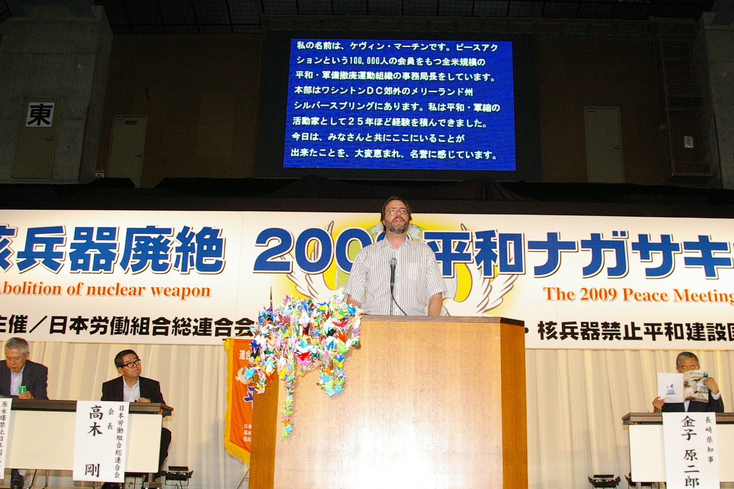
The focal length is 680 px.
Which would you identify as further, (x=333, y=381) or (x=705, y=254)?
(x=705, y=254)

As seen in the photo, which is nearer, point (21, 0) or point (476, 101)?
point (476, 101)

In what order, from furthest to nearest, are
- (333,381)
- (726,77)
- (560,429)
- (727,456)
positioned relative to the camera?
(726,77) → (560,429) → (727,456) → (333,381)

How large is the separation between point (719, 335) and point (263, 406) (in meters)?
4.68

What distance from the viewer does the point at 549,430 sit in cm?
608

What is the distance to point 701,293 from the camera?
20.1 feet

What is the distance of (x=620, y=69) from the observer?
8.36 metres

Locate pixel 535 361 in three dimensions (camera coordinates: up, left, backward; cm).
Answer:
(-107, -154, -620)

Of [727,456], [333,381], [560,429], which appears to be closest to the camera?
[333,381]

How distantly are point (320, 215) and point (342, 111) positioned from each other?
1276 millimetres

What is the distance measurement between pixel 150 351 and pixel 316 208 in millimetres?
2020

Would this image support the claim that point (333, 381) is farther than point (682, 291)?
No

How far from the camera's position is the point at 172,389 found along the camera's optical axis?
6.26m

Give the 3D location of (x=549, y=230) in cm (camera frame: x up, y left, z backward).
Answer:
(13, -171, -634)

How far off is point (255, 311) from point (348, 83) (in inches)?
104

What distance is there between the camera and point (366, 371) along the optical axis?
302cm

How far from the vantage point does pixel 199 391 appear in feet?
20.6

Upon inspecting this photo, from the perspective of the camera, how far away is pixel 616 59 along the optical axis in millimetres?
8386

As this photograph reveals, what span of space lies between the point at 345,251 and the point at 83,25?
186 inches

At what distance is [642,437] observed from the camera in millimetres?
4553

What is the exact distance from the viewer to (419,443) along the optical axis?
9.75ft

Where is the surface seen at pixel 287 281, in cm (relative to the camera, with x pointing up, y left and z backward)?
(-34, 73, -626)

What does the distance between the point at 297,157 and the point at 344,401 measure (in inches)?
171
